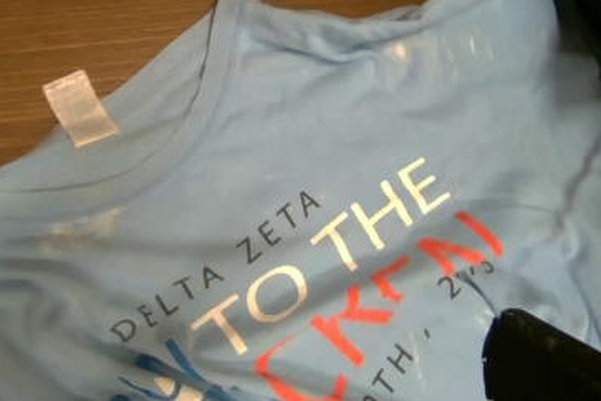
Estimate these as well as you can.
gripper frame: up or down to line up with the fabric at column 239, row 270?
down

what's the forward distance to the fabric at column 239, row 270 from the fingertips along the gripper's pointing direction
18.1 centimetres

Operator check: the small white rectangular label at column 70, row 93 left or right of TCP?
left

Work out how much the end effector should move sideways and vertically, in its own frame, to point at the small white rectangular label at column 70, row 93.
9.9 centimetres to the left and 4.7 centimetres down

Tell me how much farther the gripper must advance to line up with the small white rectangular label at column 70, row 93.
23.2 centimetres

